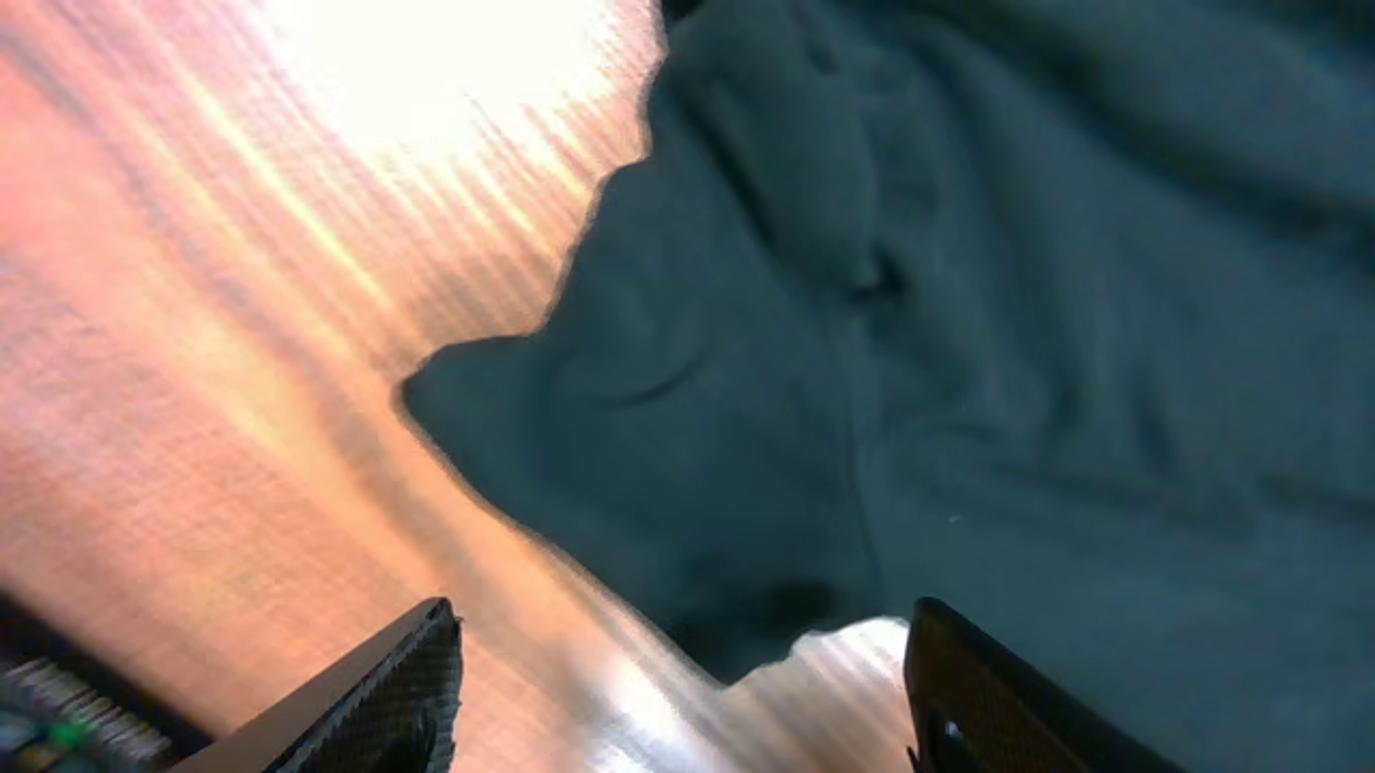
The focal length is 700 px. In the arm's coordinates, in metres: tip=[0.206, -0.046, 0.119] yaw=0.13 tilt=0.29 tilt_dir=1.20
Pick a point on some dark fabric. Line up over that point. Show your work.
Dark fabric: pixel (948, 357)
Going straight down, the gripper lands at: (626, 413)
Error right in the picture ~ 0.106 m
Error up in the picture ~ 0.017 m
Picture right, in the arm's axes = (cos(yaw), sin(yaw)) = (cos(0.13), sin(0.13)) = (0.992, 0.130)
Picture up, in the arm's axes = (-sin(yaw), cos(yaw)) = (-0.130, 0.992)
Move = error right * picture right + error up * picture up = 0.106 * (0.992, 0.130) + 0.017 * (-0.130, 0.992) = (0.103, 0.031) m
New position = tip + move = (0.206, -0.046) + (0.103, 0.031) = (0.309, -0.015) m
Distance to move = sqrt(0.103**2 + 0.031**2) = 0.108 m
Already lined up (within 0.02 m)? 0.108 >= 0.02, so no
